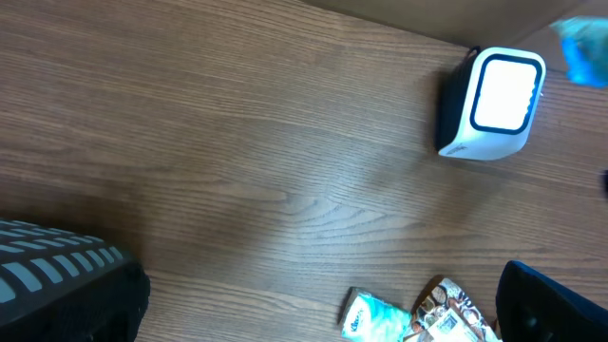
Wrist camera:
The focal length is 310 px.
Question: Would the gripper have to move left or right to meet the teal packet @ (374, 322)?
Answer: right

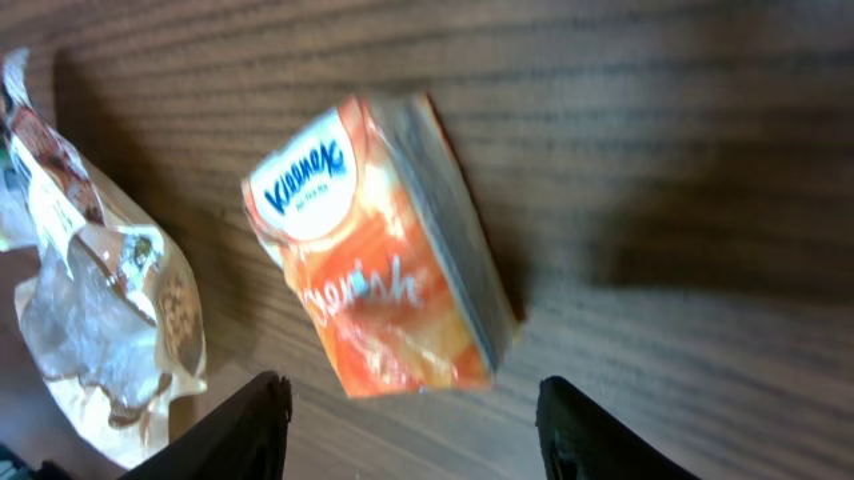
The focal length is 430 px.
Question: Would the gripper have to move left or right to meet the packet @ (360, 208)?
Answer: left

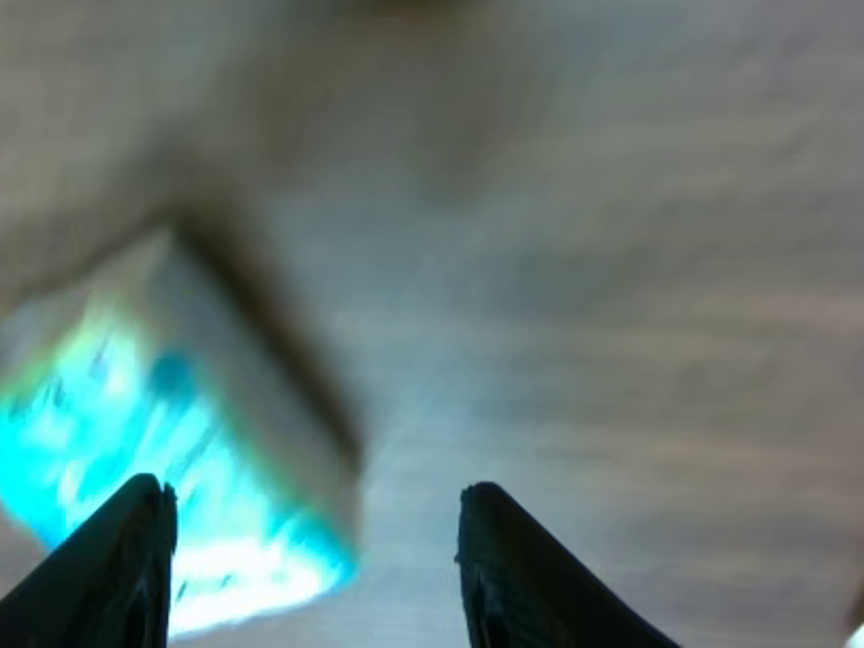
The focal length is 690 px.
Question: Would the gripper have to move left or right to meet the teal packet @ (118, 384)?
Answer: left

